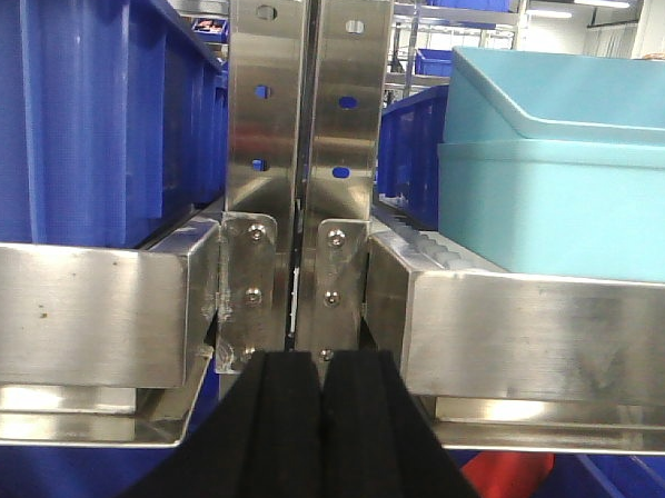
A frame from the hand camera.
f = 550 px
Looking through the camera, the blue bin at pixel (80, 109) is about 288 millimeters away.
Looking through the camera, the point at (473, 316) is about 296 millimeters away.
Looking through the camera, the turquoise bin at pixel (558, 165) is about 376 millimeters away.
Looking through the camera, the point at (58, 173) is about 293 millimeters away.
